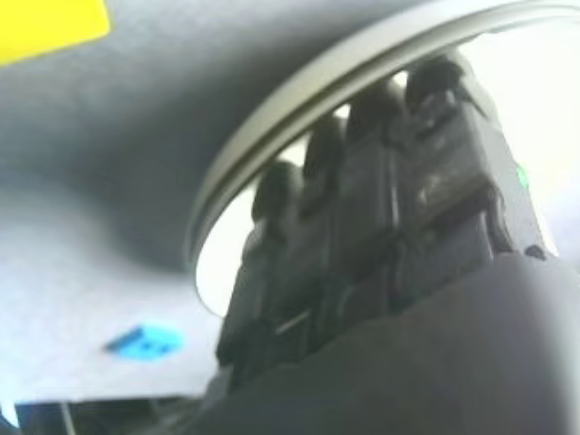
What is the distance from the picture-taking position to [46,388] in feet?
1.09

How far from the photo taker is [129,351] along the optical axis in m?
0.32

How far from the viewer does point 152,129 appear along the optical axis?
0.19 meters

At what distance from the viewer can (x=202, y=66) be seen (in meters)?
0.18

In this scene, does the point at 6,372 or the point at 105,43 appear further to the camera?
the point at 6,372

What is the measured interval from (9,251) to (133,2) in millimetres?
108

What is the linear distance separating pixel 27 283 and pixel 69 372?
0.389ft

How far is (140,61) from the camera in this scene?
16.5 centimetres

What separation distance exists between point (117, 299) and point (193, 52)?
0.488 ft

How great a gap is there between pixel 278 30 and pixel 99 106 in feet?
0.19

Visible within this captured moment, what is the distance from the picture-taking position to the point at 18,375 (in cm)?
30.2

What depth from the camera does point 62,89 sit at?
0.16m

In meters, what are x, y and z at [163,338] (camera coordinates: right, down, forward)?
(-0.074, 0.071, 0.334)

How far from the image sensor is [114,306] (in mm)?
285

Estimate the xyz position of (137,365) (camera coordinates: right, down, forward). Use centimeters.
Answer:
(-9.9, 9.6, 36.8)

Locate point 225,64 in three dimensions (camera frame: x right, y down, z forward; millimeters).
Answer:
(-20, -46, 180)

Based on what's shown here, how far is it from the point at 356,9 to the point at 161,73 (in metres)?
0.06

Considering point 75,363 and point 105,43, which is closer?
point 105,43

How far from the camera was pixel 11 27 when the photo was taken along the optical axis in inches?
4.76

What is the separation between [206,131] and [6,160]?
64 millimetres
